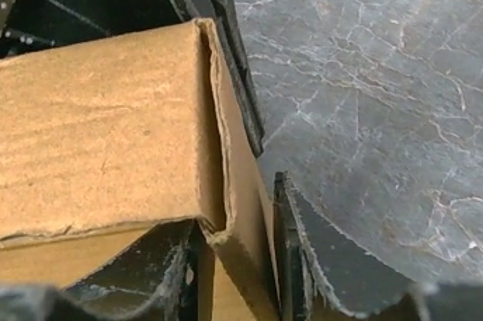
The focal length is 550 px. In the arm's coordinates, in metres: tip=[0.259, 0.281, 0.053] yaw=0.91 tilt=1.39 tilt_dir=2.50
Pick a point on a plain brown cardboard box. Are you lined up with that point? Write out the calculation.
Plain brown cardboard box: at (18, 170)
Spot straight below the gripper: (243, 189)
Gap right in the image ≈ -0.036 m
Gap up in the image ≈ -0.014 m (measured in the arm's xy plane; from this camera angle, the point appears above the landing spot)
Image right, in the arm's axes = (cos(yaw), sin(yaw)) = (cos(0.91), sin(0.91)) = (0.614, 0.790)
Image up, in the arm's axes = (-sin(yaw), cos(yaw)) = (-0.790, 0.614)
Move = gap right * image right + gap up * image up = -0.036 * (0.614, 0.790) + (-0.014) * (-0.790, 0.614) = (-0.011, -0.037) m
Goal = tip + move = (0.259, 0.281) + (-0.011, -0.037) = (0.248, 0.244) m
Length of the move = sqrt((-0.011)^2 + (-0.037)^2) = 0.039 m
Lined up (within 0.02 m)? 0.039 >= 0.02, so no
